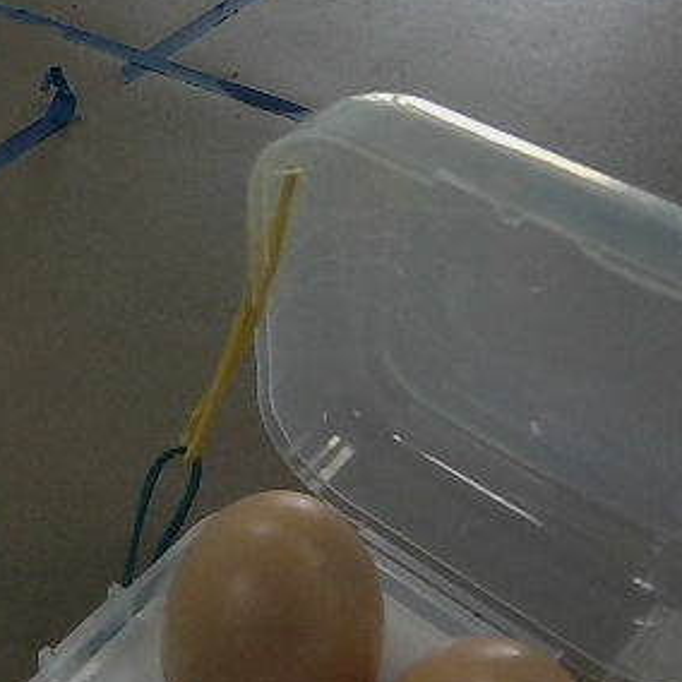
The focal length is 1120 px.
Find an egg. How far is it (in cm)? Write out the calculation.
Pixel: (274, 608)
Edges: (164, 623), (383, 623)
Size in pixels = 383 - 164 = 219 px
Real size ≈ 4.0 cm
Distance = focal length · real size / size in pixels = 1120 · 4.0 / 219 = 20.5 cm
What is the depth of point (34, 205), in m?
0.394
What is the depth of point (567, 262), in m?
0.217
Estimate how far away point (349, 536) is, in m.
0.212
